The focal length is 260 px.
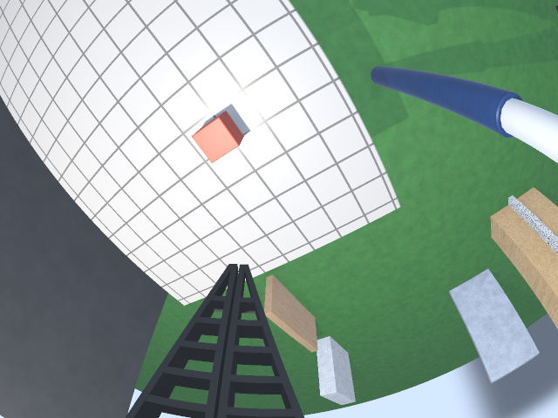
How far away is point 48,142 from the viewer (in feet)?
1.256

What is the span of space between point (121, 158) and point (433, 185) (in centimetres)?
141.6

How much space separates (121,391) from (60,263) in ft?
1.125

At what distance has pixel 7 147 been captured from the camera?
40.4cm

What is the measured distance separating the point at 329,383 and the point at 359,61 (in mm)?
2088

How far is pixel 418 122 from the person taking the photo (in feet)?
3.549

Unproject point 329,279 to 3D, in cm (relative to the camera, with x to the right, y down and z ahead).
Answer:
(32.6, 46.2, 163.6)

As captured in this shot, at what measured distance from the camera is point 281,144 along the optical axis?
0.399 m

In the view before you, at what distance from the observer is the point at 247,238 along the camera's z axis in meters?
0.499

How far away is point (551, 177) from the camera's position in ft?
3.849

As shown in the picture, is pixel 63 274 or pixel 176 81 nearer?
pixel 176 81

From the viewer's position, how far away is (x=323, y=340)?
202.1 centimetres

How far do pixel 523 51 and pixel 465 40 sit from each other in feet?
1.528

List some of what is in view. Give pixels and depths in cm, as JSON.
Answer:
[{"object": "cube", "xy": [218, 137], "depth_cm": 34.4}]

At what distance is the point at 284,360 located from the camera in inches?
89.96

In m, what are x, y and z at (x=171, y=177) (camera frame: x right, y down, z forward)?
(-0.189, -0.056, 0.431)

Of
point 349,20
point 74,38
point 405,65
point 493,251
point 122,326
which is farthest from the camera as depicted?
point 493,251

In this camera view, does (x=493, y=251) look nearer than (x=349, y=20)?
No
